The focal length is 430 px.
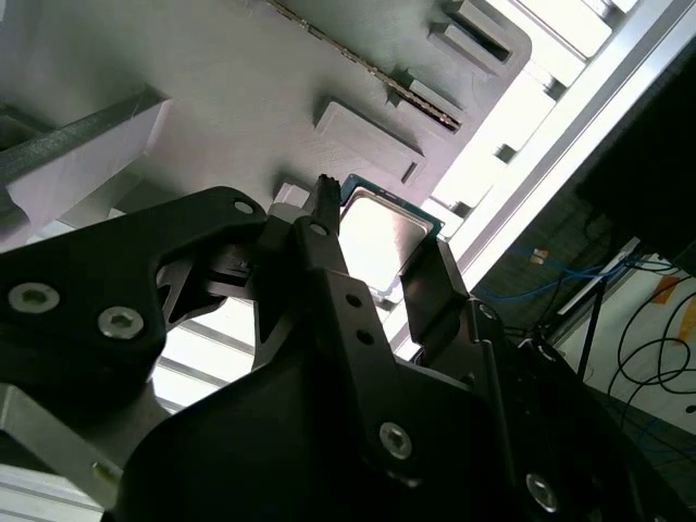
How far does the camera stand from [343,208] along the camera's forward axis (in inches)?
5.66

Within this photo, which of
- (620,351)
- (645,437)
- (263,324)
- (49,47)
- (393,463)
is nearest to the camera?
(393,463)

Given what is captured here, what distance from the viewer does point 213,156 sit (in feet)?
0.747

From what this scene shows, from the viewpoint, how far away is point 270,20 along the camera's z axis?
0.197 m

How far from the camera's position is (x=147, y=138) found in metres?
0.216

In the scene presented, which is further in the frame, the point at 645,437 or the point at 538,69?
the point at 645,437

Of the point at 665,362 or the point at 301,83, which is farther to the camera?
the point at 665,362

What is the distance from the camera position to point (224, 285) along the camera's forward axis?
10.9cm

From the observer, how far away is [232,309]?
0.943ft

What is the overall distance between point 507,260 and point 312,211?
126.2cm

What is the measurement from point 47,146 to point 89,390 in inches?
3.94

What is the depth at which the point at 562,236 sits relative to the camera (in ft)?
4.126

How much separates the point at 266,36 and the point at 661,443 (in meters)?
1.973

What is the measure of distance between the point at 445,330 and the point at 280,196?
132 millimetres

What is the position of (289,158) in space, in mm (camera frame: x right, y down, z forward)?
(-30, -53, 230)

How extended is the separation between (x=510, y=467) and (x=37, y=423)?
73mm

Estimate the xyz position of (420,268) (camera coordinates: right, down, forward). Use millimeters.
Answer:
(26, 4, 154)

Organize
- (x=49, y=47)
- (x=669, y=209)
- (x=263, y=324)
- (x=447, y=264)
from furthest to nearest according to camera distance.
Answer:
(x=669, y=209) > (x=49, y=47) > (x=447, y=264) > (x=263, y=324)

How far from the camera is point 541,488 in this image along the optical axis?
69 millimetres

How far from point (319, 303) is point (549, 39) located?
0.203 m

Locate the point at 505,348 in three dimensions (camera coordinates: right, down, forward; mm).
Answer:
(38, 22, 104)

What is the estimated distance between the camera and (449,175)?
9.71 inches
